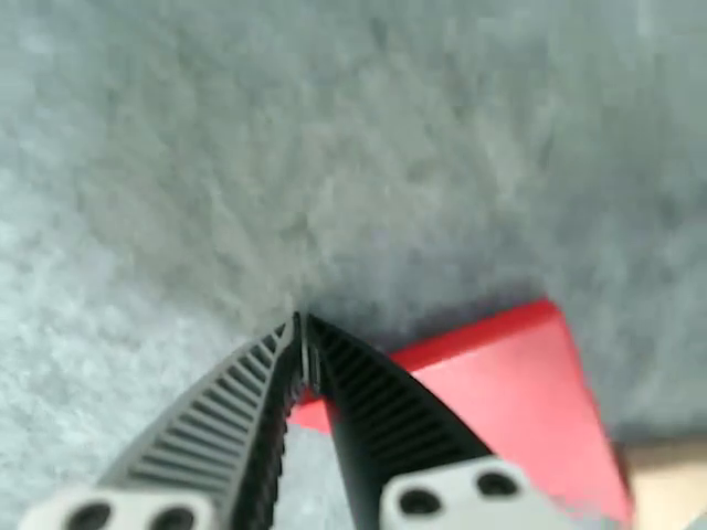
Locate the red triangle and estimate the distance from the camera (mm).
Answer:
(508, 398), 118 mm

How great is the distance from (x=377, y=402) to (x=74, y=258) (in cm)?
7.9

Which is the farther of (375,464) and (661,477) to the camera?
(661,477)

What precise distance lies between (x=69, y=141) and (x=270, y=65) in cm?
4.8

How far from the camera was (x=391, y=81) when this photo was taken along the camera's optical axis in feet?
0.322

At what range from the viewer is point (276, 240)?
0.114m

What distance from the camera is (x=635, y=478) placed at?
0.126 meters

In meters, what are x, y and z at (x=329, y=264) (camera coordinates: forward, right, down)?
(0.115, -0.005, -0.001)

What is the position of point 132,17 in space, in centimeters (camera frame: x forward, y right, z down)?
(9.6, -4.2, -4.9)

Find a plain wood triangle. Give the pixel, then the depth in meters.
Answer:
(663, 486), 0.127 meters

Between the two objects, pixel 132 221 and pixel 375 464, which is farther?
pixel 132 221

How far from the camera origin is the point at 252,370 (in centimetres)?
10.5

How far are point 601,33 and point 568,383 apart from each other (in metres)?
0.074

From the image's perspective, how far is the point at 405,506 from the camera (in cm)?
7.3

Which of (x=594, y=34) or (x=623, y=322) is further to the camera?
(x=623, y=322)

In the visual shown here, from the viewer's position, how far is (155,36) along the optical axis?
0.098 metres

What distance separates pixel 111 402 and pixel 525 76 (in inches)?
5.06

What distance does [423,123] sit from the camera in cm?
10.1

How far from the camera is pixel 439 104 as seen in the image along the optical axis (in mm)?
99
